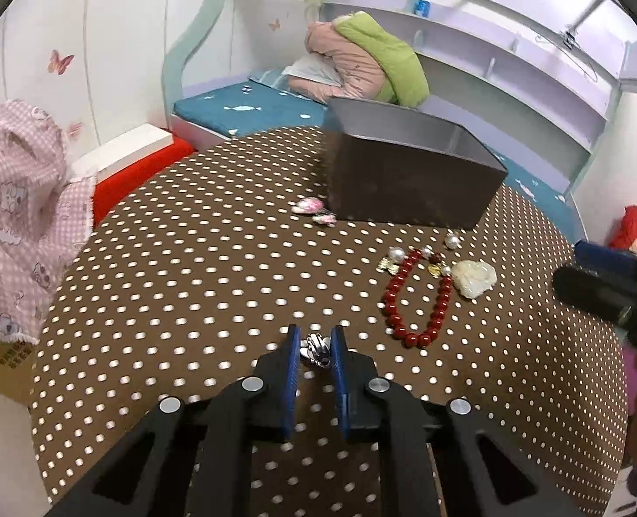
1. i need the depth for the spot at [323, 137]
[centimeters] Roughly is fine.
~22 cm
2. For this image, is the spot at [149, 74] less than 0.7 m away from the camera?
no
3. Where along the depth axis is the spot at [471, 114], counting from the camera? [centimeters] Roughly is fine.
~123 cm
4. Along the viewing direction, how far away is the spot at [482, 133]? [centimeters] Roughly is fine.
~126 cm
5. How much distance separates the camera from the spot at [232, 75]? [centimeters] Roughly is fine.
~122 cm
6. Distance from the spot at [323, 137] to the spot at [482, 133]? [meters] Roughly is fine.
~1.57 m
